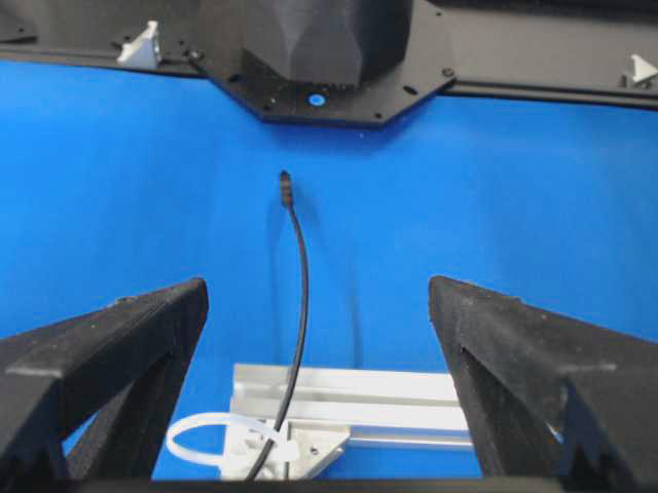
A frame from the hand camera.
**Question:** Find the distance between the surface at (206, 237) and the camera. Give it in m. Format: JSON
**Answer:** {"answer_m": 0.414}

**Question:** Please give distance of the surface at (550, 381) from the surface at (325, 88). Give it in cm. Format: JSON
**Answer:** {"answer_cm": 42.5}

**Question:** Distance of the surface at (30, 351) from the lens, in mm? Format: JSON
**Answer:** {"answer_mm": 100}

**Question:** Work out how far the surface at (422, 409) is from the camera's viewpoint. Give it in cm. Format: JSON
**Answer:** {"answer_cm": 32.0}

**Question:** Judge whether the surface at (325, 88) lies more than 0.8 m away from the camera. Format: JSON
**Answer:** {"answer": false}

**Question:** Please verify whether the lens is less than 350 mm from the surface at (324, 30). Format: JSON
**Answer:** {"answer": false}

